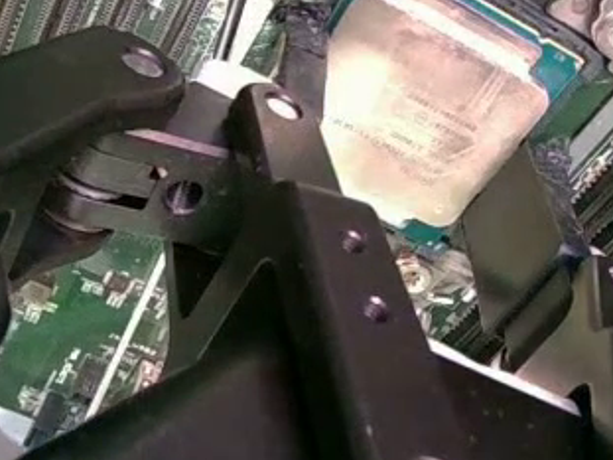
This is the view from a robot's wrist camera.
1. Looking at this photo, is the cpu located at (432,109) or the surface at (434,427) farther from where the picture was taken? If something is missing from the image, reply unknown.
My answer is the cpu located at (432,109).
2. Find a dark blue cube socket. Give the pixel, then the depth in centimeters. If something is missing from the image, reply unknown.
unknown
3. Distance of the surface at (219,190) from the lens?
About 10.6 cm.
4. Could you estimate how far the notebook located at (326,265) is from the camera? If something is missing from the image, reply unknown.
unknown
